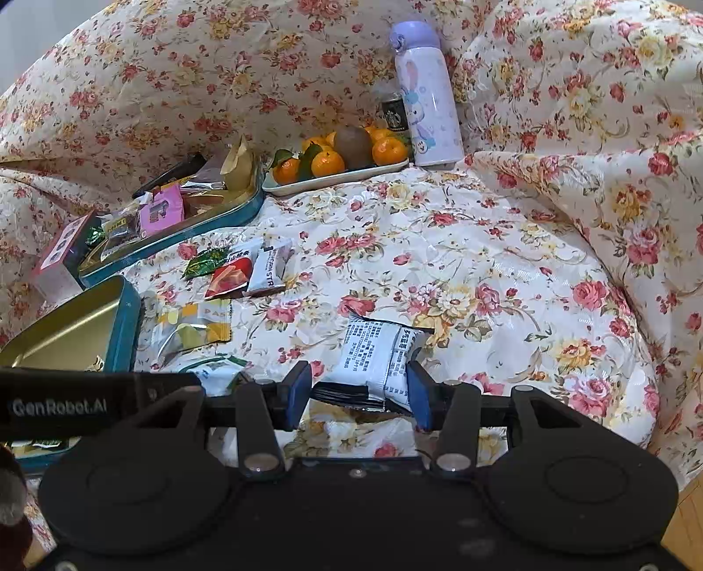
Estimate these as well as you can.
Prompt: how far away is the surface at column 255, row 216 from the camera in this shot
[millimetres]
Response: Approximately 367 mm.

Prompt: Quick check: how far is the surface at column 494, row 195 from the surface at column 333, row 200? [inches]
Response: Approximately 6.7 in.

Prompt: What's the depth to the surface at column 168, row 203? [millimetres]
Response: Approximately 360 mm.

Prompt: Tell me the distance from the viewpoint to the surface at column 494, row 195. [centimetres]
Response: Approximately 30.2 cm.

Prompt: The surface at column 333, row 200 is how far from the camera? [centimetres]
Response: Approximately 34.8 cm.

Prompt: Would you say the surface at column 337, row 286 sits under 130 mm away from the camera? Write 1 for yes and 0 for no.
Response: 0

